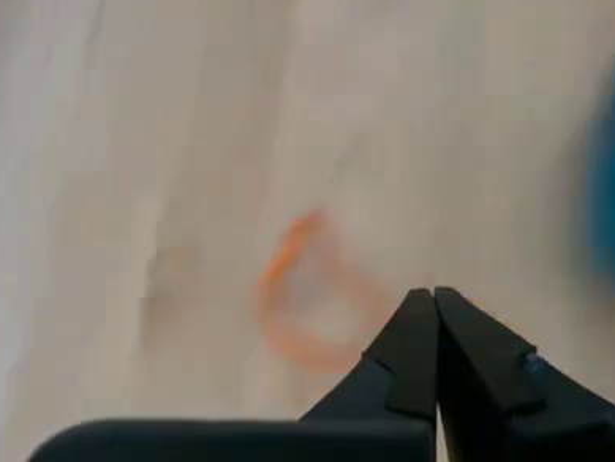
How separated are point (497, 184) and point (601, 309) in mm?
66

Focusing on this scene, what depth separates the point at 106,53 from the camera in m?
0.247

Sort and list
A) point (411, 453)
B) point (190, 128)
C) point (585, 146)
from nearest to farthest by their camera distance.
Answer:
point (411, 453)
point (585, 146)
point (190, 128)

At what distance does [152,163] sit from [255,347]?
0.091 metres

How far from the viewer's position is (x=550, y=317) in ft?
0.639

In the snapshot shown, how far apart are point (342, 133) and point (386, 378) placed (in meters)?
0.168

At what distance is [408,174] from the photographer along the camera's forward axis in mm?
215

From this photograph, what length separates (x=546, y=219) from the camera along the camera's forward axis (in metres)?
0.201

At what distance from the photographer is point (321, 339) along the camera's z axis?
0.689 feet

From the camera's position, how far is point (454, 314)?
3.49 inches

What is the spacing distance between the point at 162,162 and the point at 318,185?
6.9 cm

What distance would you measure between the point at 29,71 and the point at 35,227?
0.072 m

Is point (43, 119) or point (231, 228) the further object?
point (43, 119)

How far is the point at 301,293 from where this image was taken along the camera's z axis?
0.215 metres

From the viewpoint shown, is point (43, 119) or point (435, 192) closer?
point (435, 192)

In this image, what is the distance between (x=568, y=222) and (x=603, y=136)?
4.1cm

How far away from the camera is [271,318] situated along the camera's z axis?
0.705 ft

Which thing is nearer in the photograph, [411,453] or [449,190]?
[411,453]

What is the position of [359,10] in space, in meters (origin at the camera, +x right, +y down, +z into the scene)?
(0.024, -0.100, 0.231)

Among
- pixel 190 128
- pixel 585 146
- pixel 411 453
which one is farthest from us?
pixel 190 128

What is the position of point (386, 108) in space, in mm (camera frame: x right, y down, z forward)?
(35, -53, 221)

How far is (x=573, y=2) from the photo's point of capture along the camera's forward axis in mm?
214

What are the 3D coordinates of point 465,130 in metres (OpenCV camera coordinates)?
(0.068, -0.043, 0.213)
